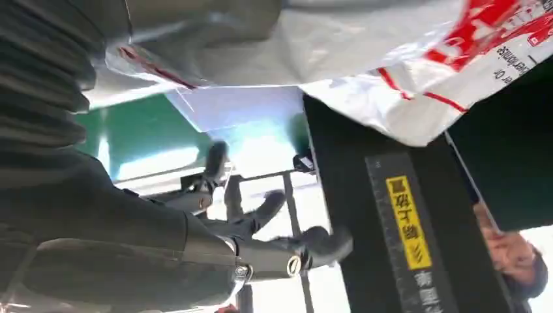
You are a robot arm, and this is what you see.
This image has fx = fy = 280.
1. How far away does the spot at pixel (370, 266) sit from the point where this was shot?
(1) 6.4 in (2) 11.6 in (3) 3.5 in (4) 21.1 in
(2) 11.6 in
